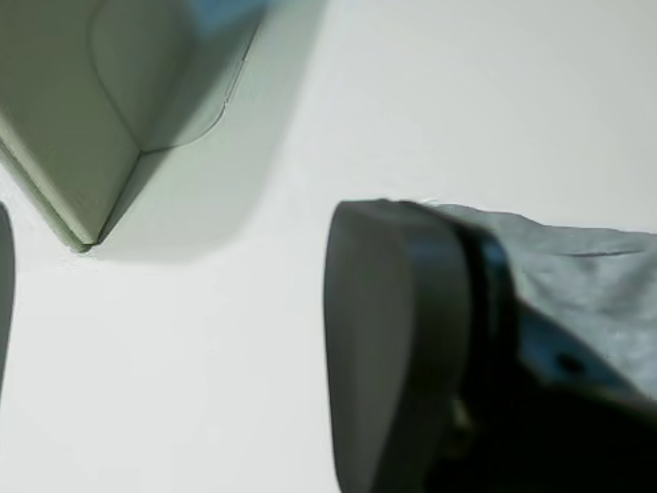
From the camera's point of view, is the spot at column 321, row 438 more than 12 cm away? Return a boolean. True
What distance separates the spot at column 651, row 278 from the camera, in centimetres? The depth is 24.8 cm.
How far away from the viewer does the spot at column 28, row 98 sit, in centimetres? 41.8 cm, roughly.
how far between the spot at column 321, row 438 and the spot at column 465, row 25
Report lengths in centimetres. About 29.2 cm, straight-line.
